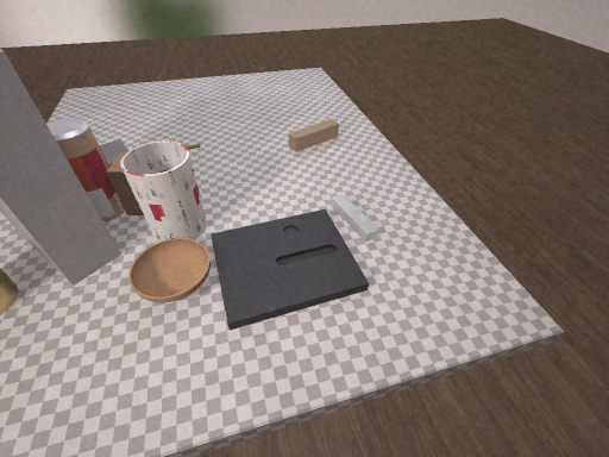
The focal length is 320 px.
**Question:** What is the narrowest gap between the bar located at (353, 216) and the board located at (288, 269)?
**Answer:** 0.8 inches

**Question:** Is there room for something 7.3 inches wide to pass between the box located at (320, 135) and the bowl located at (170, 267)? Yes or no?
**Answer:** yes

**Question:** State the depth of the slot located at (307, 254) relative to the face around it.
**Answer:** 0.3 inches

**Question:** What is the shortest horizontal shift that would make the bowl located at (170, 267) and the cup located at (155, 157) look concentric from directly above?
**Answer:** 3.7 inches

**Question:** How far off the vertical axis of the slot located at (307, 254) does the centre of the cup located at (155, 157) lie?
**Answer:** 7.4 inches

